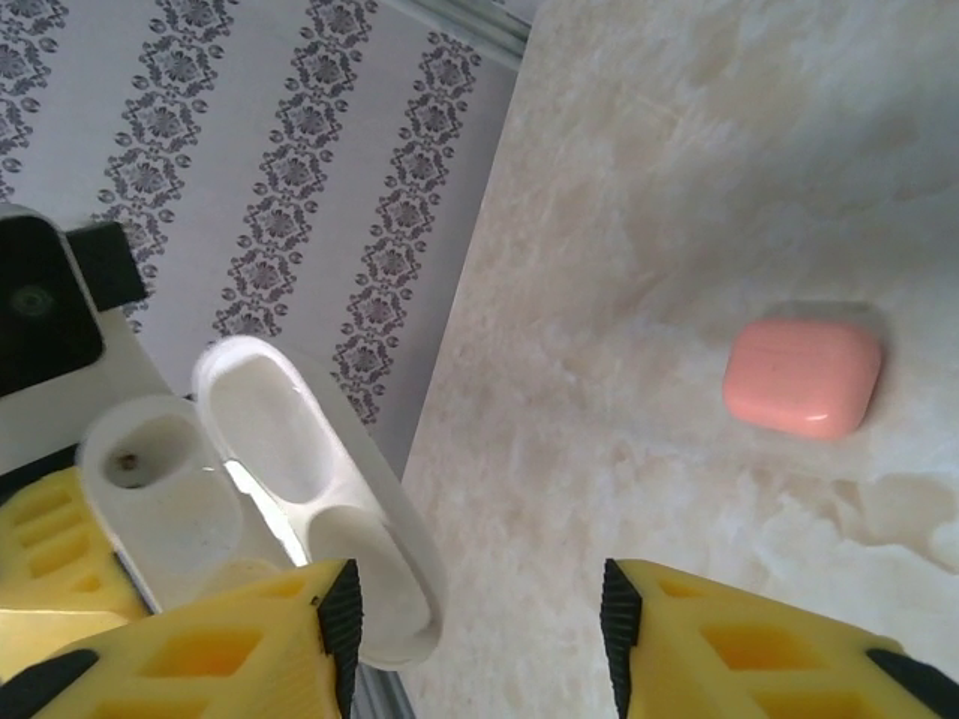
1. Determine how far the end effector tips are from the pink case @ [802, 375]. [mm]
Approx. 171 mm
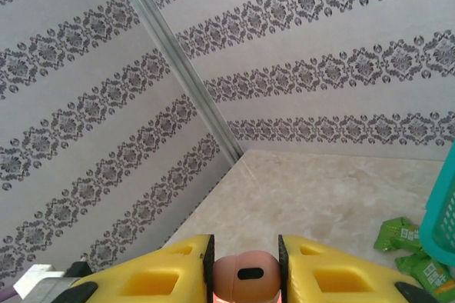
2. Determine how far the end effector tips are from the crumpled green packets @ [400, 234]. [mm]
Approx. 428 mm
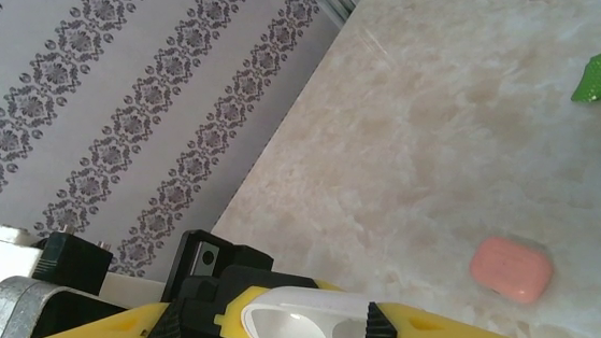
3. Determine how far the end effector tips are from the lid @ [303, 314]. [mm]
Approx. 24 mm
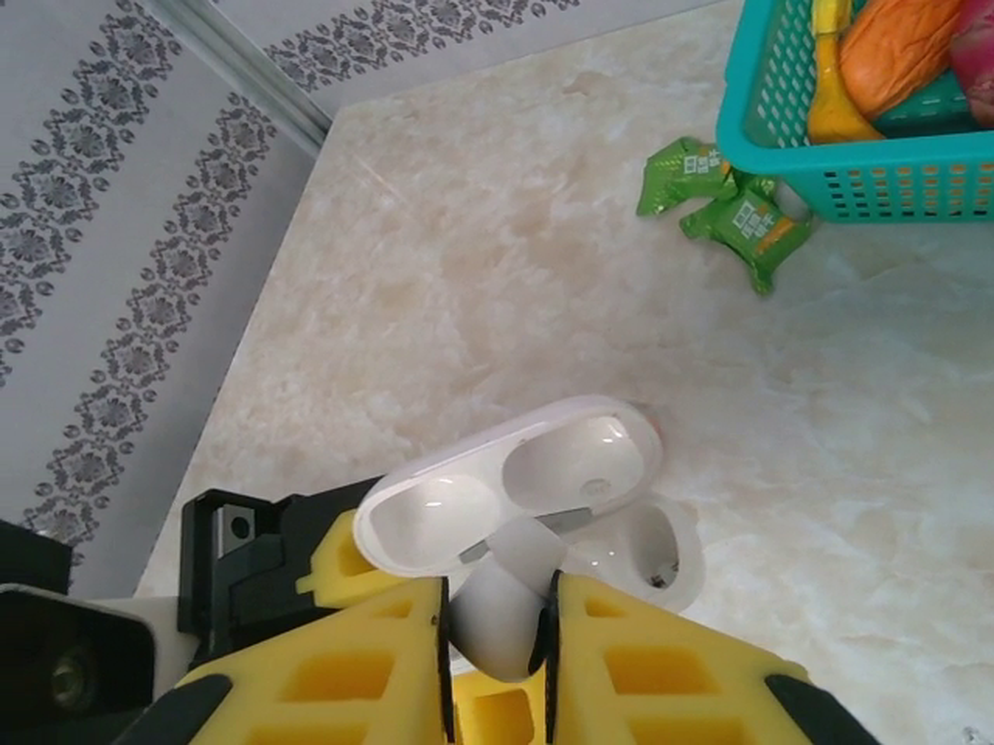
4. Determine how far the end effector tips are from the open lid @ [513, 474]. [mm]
Approx. 26 mm
